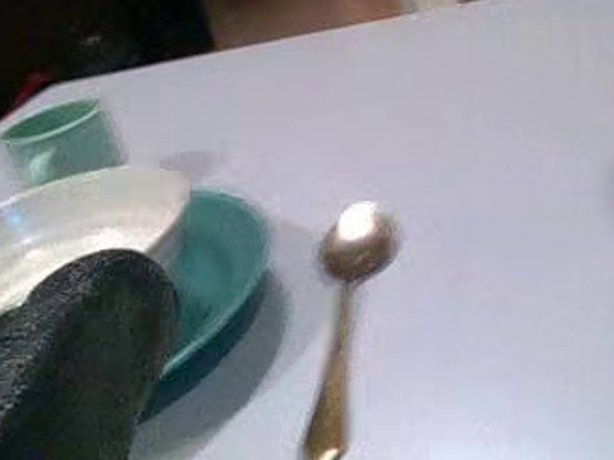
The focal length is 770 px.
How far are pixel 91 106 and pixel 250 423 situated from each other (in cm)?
30.8

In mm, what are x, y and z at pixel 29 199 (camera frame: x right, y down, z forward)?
(-150, -16, 423)

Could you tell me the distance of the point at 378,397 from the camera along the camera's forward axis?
0.317 meters

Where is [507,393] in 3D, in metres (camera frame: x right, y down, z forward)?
(0.080, 0.065, 0.299)

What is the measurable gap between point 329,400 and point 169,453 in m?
0.071

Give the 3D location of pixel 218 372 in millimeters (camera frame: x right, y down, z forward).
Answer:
(-41, 67, 363)

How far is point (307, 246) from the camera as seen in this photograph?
44.0 cm

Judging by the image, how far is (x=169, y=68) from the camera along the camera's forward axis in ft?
2.931

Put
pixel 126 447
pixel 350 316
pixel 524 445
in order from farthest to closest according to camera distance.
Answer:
pixel 350 316, pixel 524 445, pixel 126 447

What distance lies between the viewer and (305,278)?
0.410 m

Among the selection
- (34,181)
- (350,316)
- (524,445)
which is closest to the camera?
(524,445)

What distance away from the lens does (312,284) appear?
40.2cm

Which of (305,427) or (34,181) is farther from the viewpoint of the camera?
(34,181)

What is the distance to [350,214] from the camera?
429mm

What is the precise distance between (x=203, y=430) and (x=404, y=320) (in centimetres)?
10.3

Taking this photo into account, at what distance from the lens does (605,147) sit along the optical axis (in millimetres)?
447

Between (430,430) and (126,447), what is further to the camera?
(430,430)

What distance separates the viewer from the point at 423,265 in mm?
392

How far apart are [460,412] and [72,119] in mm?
372

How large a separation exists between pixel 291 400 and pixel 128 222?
0.143m

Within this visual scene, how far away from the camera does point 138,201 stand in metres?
0.412

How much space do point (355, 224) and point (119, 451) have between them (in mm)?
337
